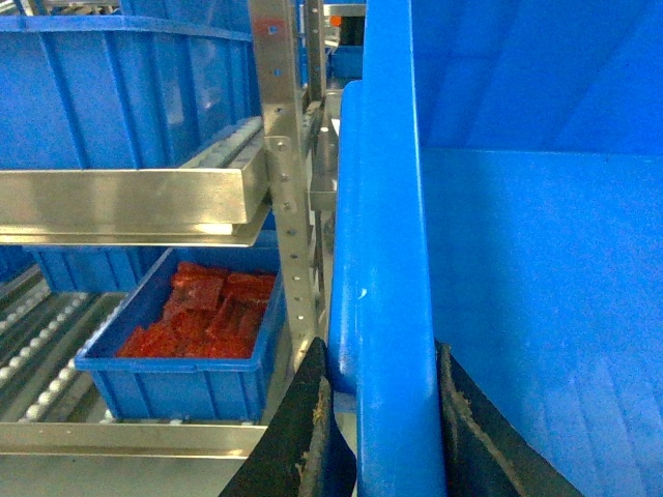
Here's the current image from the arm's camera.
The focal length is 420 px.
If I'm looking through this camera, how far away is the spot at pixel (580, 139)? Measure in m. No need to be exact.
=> It's about 0.29 meters away.
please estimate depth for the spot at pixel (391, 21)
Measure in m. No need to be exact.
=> Estimated at 0.12 meters.
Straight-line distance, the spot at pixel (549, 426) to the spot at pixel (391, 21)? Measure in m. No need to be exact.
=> roughly 0.22 meters
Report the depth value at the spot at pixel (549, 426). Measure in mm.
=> The camera is 226 millimeters from the spot at pixel (549, 426).
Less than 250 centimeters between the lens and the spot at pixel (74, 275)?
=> Yes.
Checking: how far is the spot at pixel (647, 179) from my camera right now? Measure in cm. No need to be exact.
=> Looks like 30 centimeters.
